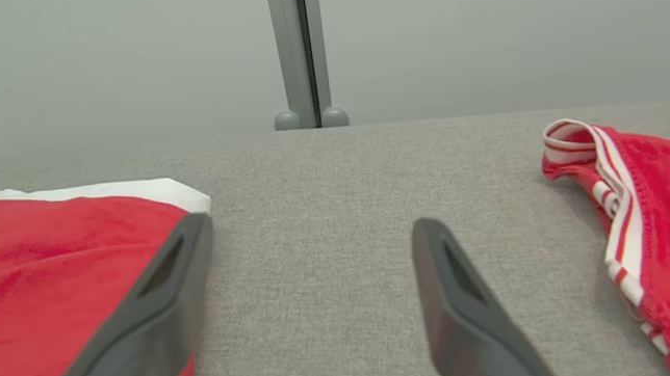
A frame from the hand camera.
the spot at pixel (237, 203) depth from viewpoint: 35.2 cm
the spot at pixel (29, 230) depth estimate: 25.4 cm
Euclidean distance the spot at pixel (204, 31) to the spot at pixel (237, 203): 41.3 cm
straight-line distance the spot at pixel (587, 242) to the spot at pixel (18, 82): 79.7 cm
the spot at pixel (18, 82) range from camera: 75.0 cm
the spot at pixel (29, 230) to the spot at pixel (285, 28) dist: 49.2 cm
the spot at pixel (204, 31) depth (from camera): 68.3 cm
